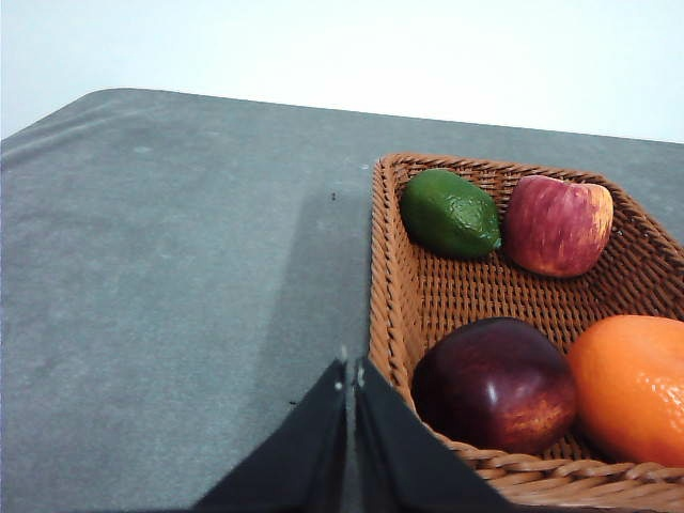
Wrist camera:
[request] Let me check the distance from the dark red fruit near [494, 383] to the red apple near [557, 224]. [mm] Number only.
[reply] 166
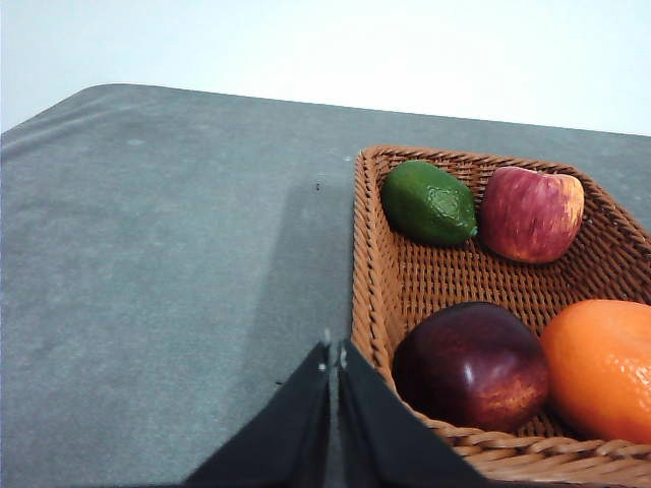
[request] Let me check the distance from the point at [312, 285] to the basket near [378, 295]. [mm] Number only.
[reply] 112
